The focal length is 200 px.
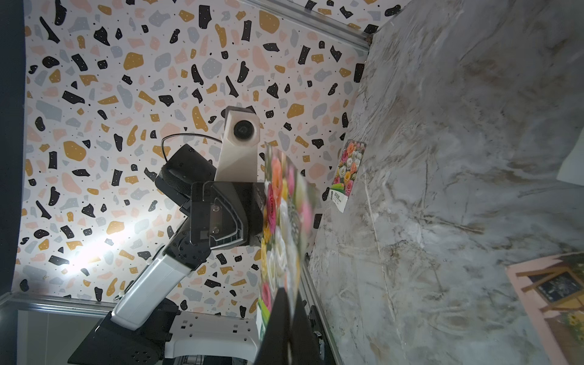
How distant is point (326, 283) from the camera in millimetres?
546

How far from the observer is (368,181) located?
1.486 feet

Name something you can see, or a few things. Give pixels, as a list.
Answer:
- packet (281, 221)

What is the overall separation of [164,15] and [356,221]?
74.4 centimetres

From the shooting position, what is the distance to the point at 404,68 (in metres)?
0.419

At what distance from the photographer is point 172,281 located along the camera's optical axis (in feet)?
1.115

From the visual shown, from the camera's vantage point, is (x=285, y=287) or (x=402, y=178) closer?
(x=285, y=287)

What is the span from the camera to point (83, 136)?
0.631m

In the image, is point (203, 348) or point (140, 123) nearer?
point (203, 348)

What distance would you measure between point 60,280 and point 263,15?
1047mm

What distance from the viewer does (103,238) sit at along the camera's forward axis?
2.260 ft

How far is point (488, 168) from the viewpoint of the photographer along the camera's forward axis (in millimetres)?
230

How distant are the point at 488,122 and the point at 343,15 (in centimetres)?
51.1

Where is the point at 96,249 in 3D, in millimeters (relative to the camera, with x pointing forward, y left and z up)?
(691, 650, -217)

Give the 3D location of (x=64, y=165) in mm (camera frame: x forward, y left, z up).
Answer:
(639, 702, 47)

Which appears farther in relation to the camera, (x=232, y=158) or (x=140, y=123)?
(x=140, y=123)

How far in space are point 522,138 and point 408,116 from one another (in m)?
0.182

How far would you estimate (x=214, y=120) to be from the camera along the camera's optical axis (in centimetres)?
66.2
